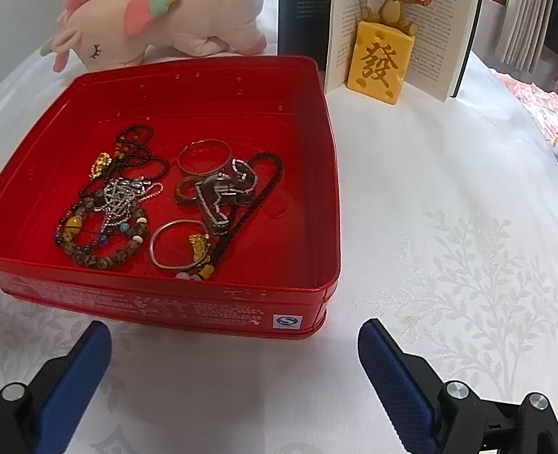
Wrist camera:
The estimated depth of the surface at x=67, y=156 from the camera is 0.279 m.
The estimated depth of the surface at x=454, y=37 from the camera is 0.302 m.
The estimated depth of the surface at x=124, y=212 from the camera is 0.236 m.
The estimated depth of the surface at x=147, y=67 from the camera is 0.278 m.
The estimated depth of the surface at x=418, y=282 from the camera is 0.216 m.
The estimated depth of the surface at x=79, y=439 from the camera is 0.142 m.
